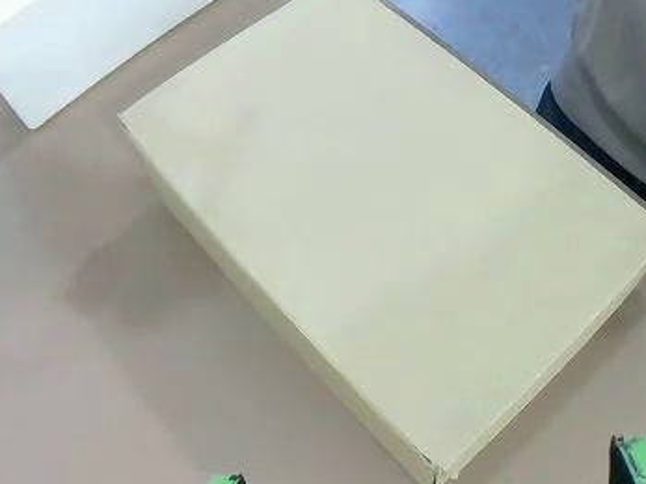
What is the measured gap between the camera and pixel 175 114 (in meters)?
0.48

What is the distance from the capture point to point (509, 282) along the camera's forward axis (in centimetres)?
39.2

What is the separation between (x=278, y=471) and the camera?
475 mm

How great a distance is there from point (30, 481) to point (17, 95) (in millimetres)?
350

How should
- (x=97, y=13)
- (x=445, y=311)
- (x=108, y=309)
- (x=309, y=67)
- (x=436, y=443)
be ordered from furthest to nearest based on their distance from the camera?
(x=97, y=13) > (x=108, y=309) > (x=309, y=67) > (x=445, y=311) > (x=436, y=443)

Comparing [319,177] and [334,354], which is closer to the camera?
[334,354]

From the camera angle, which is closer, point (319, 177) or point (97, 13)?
point (319, 177)

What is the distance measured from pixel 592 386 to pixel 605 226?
143 millimetres

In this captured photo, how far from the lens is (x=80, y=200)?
0.60 meters

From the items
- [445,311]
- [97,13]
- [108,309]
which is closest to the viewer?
[445,311]

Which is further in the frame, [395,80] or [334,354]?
[395,80]

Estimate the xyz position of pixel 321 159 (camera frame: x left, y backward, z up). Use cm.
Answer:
(0.2, -44.6, 5.5)

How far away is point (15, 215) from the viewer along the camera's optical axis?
60.6cm

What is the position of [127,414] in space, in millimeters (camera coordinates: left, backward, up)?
(156, -507, -133)

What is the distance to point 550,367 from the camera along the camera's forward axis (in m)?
0.37

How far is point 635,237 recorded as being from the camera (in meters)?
0.39

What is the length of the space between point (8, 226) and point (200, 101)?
261 mm

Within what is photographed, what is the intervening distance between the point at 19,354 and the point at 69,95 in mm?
266

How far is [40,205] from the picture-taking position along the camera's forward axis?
1.994 ft

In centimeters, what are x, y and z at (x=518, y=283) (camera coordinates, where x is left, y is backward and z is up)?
(-11.6, -39.0, -2.5)

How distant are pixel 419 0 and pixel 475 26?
21.3 cm

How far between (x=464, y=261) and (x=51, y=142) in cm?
44.7

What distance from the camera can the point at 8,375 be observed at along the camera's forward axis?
533 mm
